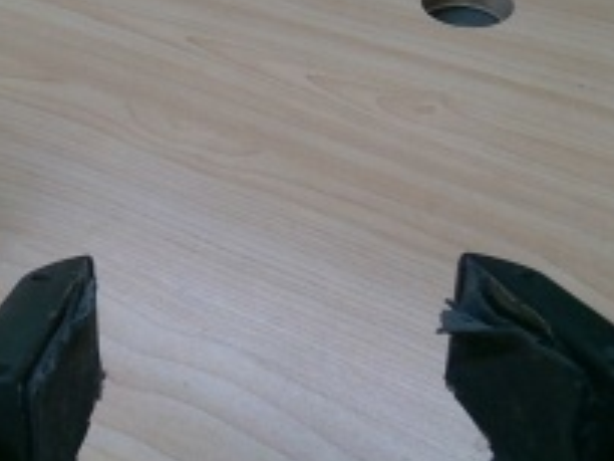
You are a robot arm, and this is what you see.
How far off is the spot at x=299, y=1 from the spot at x=227, y=170? [cm]
14.0 centimeters

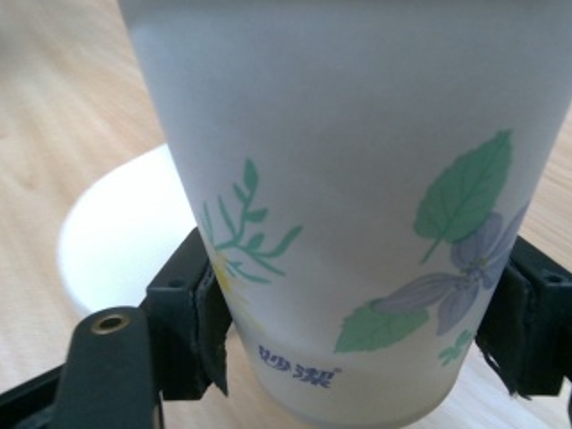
How far off is the spot at x=20, y=354 from the paper cup near x=365, y=195? [cm]
15.6 centimeters

